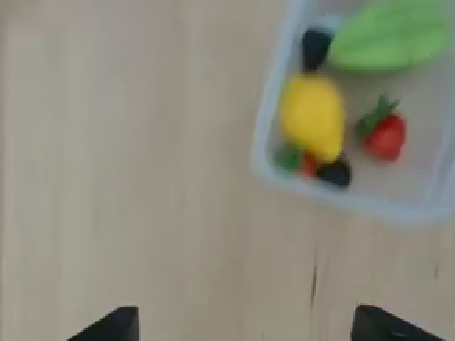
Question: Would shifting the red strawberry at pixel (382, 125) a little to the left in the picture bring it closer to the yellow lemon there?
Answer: yes

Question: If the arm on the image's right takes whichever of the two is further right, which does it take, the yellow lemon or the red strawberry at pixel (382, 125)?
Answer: the red strawberry

